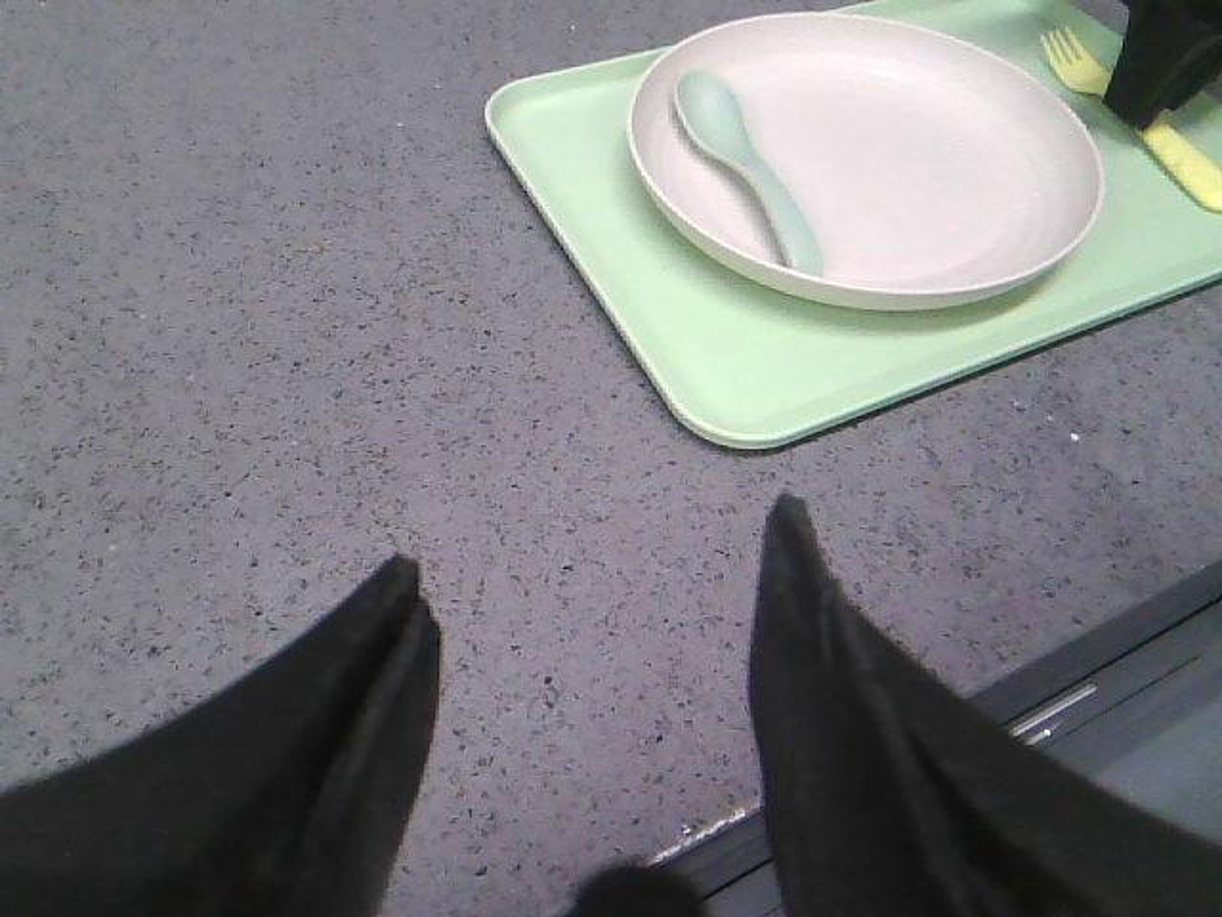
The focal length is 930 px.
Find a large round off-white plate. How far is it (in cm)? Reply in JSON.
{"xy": [944, 180], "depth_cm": 47.1}
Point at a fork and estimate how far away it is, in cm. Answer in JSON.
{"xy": [1072, 62], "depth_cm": 54.9}
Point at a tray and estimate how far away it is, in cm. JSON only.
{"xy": [757, 367], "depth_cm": 38.8}
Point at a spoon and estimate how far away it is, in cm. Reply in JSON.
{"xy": [707, 104], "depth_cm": 47.5}
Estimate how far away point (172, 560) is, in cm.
32.4
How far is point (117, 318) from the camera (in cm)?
39.7
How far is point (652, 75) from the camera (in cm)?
47.2
